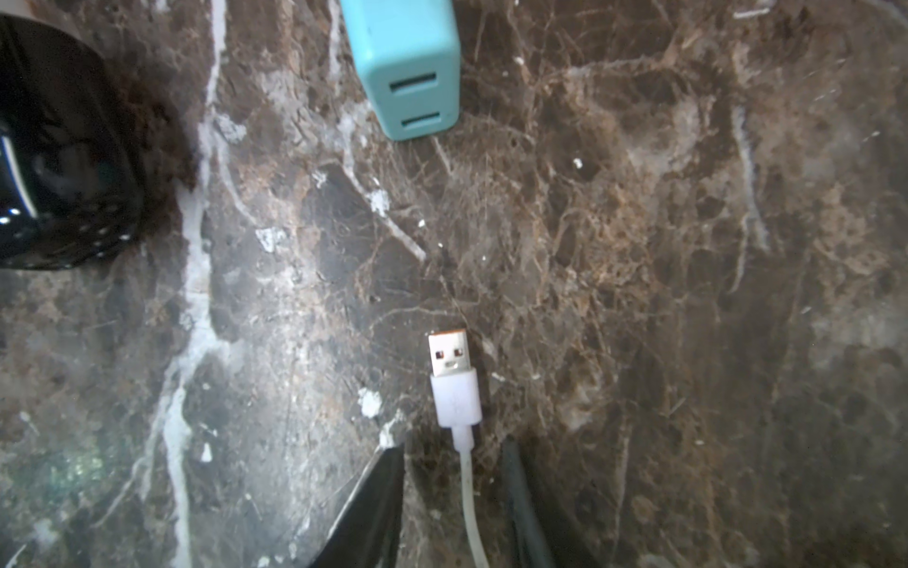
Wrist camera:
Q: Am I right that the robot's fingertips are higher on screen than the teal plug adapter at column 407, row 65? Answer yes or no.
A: No
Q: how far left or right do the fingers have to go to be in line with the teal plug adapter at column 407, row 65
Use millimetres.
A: Left 12 mm
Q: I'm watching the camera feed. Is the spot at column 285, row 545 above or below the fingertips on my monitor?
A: Below
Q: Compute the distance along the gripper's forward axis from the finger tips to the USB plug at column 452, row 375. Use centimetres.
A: 1.7 cm
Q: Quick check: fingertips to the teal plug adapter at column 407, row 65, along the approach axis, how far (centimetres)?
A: 2.8 cm
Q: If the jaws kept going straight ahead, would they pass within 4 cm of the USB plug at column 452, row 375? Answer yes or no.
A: Yes
